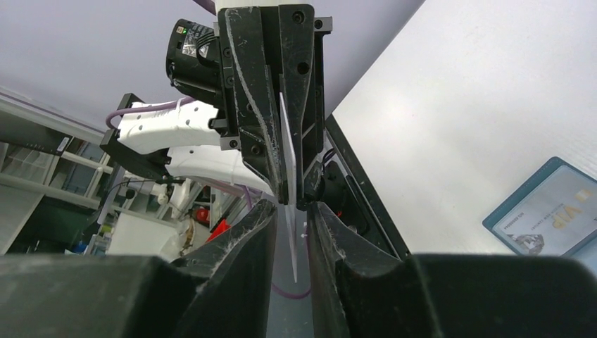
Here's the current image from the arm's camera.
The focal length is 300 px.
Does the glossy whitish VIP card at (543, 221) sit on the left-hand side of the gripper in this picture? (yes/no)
No
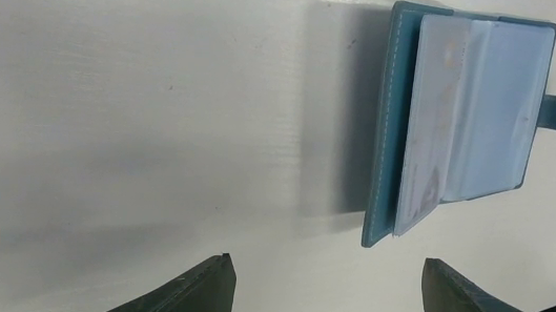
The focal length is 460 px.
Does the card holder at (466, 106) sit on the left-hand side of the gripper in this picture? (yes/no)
No
